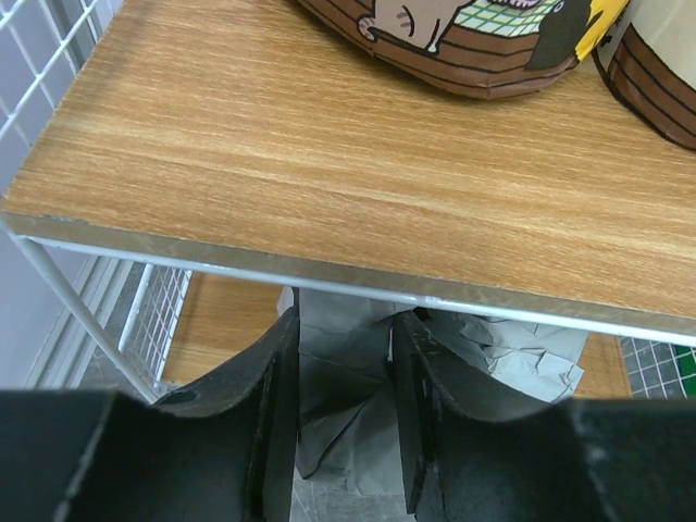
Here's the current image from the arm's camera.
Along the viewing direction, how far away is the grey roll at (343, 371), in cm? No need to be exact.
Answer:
around 13 centimetres
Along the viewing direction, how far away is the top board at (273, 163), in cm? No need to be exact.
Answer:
around 10 centimetres
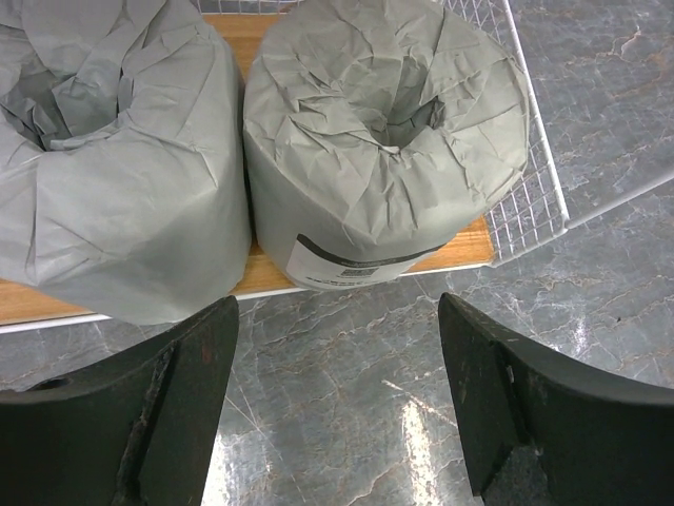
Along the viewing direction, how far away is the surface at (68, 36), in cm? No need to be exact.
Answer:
around 13 centimetres
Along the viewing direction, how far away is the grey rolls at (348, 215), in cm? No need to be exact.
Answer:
around 13 centimetres
